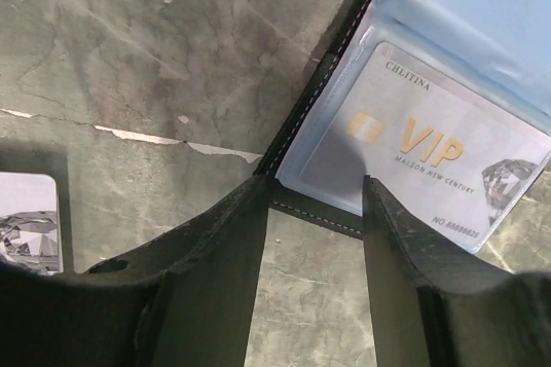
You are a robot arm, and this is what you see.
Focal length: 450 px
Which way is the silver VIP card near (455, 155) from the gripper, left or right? Right.
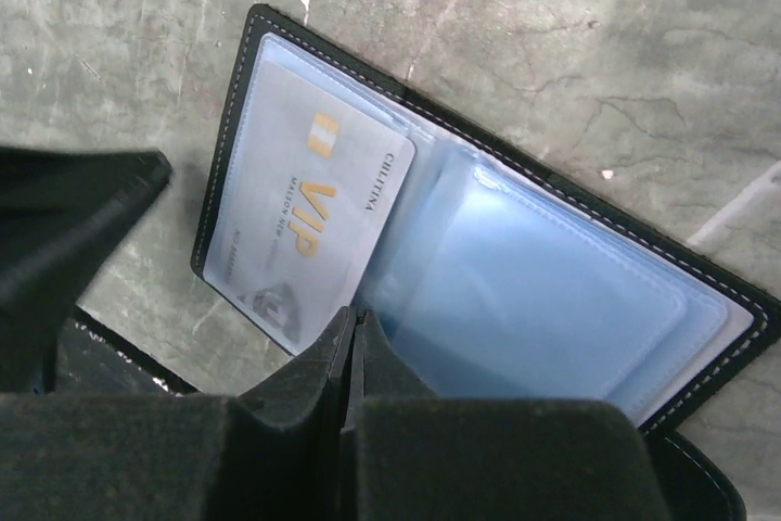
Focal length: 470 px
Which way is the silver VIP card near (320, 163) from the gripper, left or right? Left.
